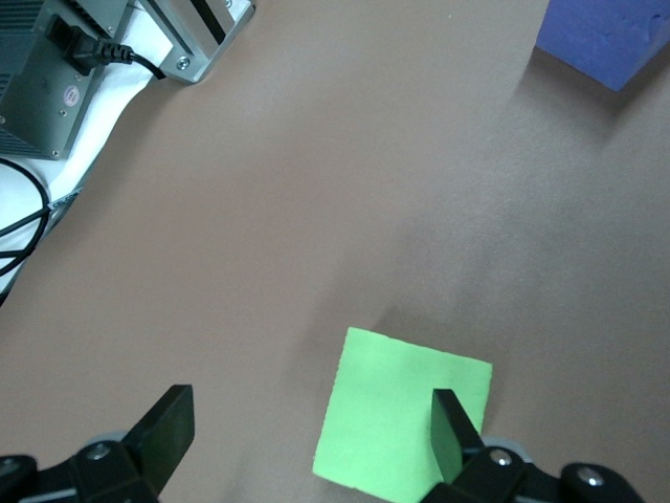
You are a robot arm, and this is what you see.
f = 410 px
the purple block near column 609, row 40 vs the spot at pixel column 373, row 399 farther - The purple block near column 609, row 40.
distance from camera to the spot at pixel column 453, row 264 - 232 millimetres.
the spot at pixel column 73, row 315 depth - 281 millimetres.
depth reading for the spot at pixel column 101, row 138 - 342 millimetres.
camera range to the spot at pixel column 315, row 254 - 253 millimetres.
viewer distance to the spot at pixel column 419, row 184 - 251 millimetres.
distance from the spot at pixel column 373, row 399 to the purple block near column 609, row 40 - 227 millimetres.
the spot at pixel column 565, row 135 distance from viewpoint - 238 millimetres.
